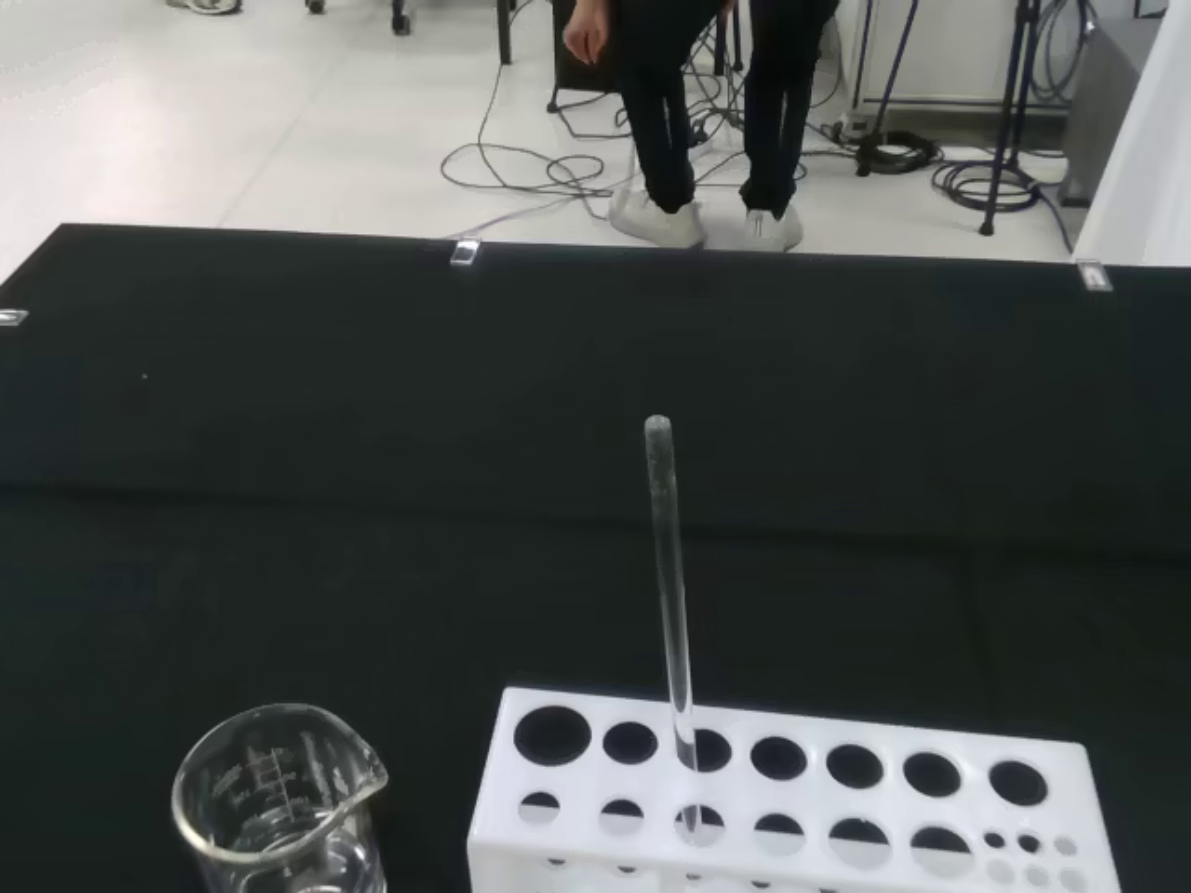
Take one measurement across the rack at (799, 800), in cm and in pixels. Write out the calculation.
True size ≈ 22.8 cm
Edge pixels: (479, 789), (1095, 789)
Size in the image = 1095 - 479 = 616 px
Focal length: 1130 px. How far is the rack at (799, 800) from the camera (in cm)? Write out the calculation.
Depth = focal length · true size / size in the image = 1130 · 22.8 / 616 = 41.8 cm
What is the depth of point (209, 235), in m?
0.96
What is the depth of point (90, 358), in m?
0.81
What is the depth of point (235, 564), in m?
0.65
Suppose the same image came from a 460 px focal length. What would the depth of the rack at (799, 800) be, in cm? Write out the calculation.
Depth = focal length · true size / size in the image = 460 · 22.8 / 616 = 17.0 cm
